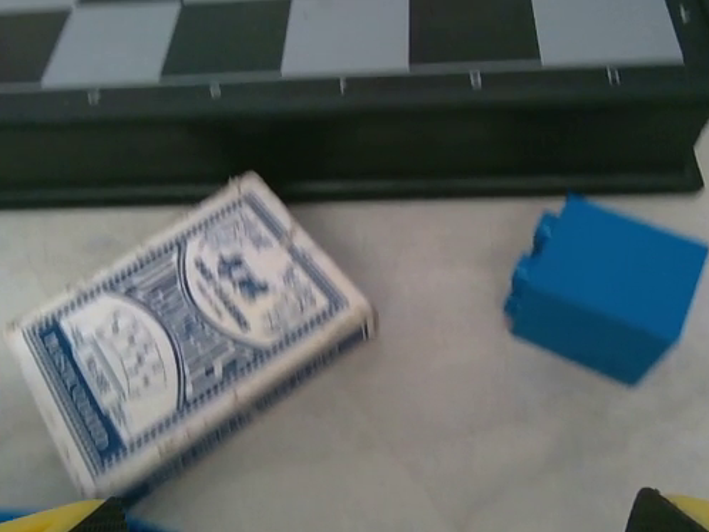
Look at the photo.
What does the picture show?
A worn card box and a toy block lie on a pale surface in front of a checkered game board, with parts of a gripper at the bottom edge.
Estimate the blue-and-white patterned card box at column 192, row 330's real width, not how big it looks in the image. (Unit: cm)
8.8
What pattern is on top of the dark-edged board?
Light and dark checkered squares
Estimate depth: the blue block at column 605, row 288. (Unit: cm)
14.1
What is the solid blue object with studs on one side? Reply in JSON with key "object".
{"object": "toy building block"}
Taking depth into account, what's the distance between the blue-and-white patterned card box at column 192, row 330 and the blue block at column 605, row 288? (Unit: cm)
11.1
